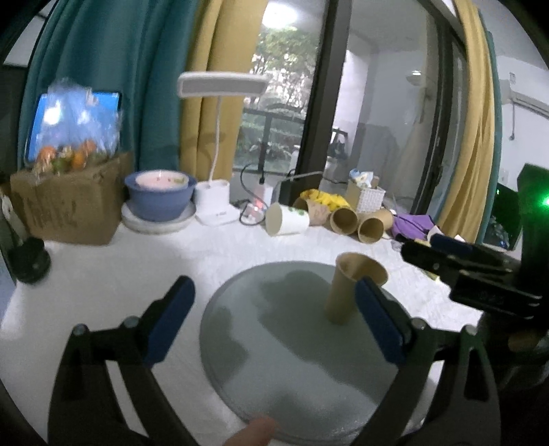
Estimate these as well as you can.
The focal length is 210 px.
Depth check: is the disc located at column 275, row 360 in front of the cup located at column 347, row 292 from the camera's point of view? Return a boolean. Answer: true
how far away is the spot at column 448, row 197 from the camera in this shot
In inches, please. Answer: Roughly 34.2 inches.
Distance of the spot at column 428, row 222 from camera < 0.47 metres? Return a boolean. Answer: false
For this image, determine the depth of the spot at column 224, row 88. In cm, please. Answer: The depth is 28.8 centimetres.
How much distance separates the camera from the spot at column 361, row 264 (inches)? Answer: 10.6 inches or so.
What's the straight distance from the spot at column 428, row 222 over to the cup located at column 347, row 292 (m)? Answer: It comes to 0.597 metres.
